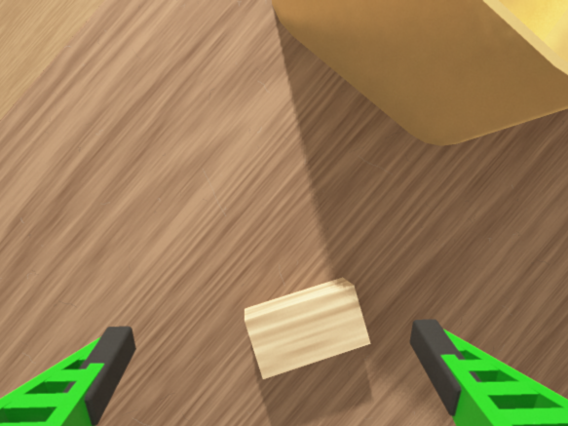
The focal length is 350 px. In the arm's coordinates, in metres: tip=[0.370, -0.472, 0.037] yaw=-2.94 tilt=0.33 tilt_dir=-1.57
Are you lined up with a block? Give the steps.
Block: at (306, 327)
Going straight down, the gripper lands at: (263, 285)
Error right in the picture ~ 0.017 m
Error up in the picture ~ -0.015 m
Picture right, in the arm's axes = (cos(yaw), sin(yaw)) = (cos(-2.94), sin(-2.94)) = (-0.980, -0.200)
Picture up, in the arm's axes = (-sin(yaw), cos(yaw)) = (0.200, -0.980)
Move = error right * picture right + error up * picture up = 0.017 * (-0.980, -0.200) + (-0.015) * (0.200, -0.980) = (-0.020, 0.011) m
Target = tip + move = (0.370, -0.472) + (-0.020, 0.011) = (0.350, -0.461) m
Length of the move = sqrt((-0.020)**2 + 0.011**2) = 0.023 m
Lined up (within 0.02 m)? 0.023 >= 0.02, so no
